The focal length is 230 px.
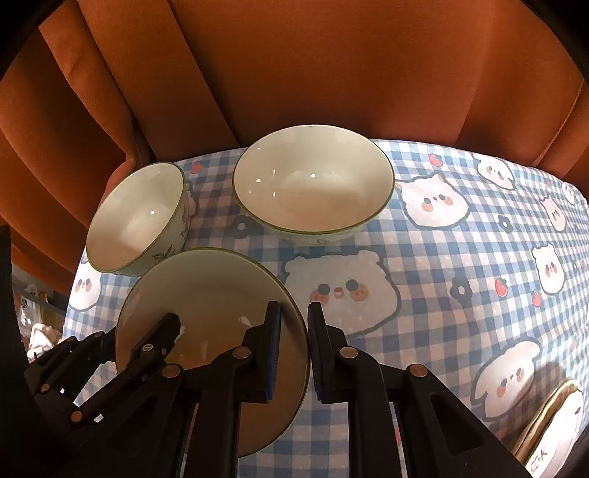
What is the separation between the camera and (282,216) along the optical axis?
0.193m

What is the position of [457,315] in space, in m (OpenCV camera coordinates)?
(0.152, 0.059, 0.163)

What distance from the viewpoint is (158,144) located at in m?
0.256

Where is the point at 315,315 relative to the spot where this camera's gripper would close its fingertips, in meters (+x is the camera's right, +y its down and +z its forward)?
(0.010, -0.006, -0.024)

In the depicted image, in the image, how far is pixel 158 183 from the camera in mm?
198

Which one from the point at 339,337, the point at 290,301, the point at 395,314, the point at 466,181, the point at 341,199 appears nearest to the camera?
the point at 339,337

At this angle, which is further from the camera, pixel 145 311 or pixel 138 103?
pixel 138 103

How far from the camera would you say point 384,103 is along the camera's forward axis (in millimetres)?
226

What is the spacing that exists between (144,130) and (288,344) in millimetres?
305

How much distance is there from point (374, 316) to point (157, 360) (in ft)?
0.528

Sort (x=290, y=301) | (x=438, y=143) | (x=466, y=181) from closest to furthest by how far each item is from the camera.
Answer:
(x=290, y=301) → (x=466, y=181) → (x=438, y=143)

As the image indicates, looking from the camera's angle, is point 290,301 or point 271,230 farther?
point 271,230

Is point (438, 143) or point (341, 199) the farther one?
point (438, 143)

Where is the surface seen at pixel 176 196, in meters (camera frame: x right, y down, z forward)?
(-0.113, -0.054, 0.197)

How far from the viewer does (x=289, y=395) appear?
9.7 cm

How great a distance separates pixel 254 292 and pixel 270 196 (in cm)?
10.0

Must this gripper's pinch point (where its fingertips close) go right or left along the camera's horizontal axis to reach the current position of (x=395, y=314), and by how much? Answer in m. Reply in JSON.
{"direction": "right", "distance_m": 0.086}

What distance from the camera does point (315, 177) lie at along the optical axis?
0.209m

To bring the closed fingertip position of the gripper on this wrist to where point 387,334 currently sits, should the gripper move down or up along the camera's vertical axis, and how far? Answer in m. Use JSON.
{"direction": "down", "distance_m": 0.031}

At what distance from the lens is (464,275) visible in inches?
7.05

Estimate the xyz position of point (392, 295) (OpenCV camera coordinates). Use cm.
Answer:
(8.6, 3.8, 18.0)

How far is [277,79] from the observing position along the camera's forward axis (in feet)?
0.659

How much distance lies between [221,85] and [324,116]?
135 mm

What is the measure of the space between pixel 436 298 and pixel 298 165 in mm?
179

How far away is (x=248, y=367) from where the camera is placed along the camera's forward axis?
2.86 inches

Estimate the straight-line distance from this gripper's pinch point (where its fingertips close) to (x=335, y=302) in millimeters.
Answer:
65

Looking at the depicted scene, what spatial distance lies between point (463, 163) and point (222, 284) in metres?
0.357
